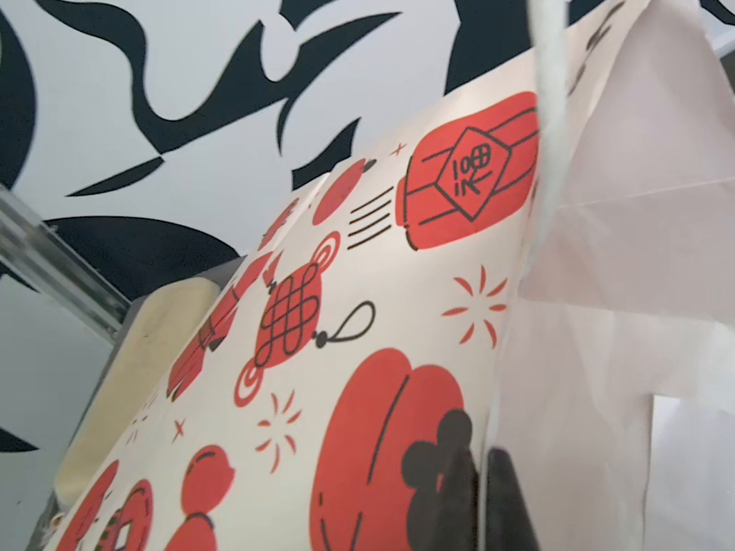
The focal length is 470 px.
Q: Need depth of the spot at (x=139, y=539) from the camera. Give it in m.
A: 0.189 m.
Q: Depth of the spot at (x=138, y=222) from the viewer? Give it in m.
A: It's 0.574 m away.
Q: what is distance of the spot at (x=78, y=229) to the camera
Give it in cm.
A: It's roughly 57.9 cm from the lens.
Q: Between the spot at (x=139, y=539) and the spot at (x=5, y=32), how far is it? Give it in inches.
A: About 17.2 in, straight-line.
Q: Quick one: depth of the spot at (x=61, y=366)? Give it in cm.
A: About 57.9 cm.
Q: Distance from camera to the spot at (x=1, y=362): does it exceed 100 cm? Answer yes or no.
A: No
